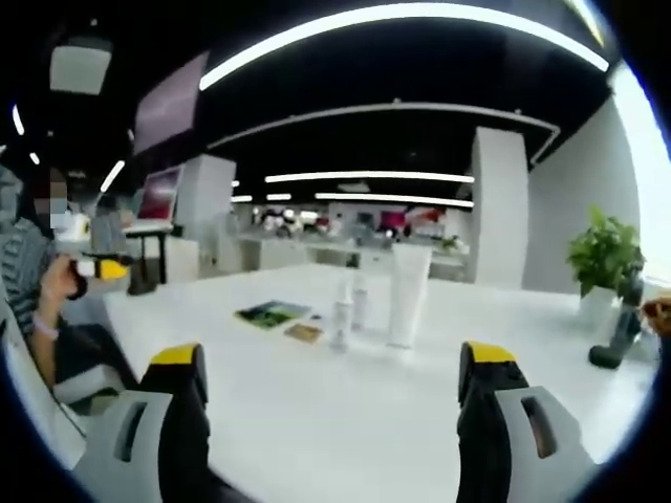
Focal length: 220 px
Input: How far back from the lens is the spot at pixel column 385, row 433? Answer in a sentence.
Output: The camera is separated from the spot at pixel column 385, row 433 by 16.5 centimeters.
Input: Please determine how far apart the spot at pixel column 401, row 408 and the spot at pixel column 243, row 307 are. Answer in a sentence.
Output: A string stretched from the spot at pixel column 401, row 408 to the spot at pixel column 243, row 307 would measure 43.0 centimeters.
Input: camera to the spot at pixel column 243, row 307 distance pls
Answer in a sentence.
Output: The camera is separated from the spot at pixel column 243, row 307 by 50.8 centimeters.
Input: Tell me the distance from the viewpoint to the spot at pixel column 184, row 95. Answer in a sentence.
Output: From the viewpoint of this photo, the spot at pixel column 184, row 95 is 53.5 centimeters away.
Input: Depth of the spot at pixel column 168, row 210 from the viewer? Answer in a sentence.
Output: In this image, the depth of the spot at pixel column 168, row 210 is roughly 65.8 centimeters.
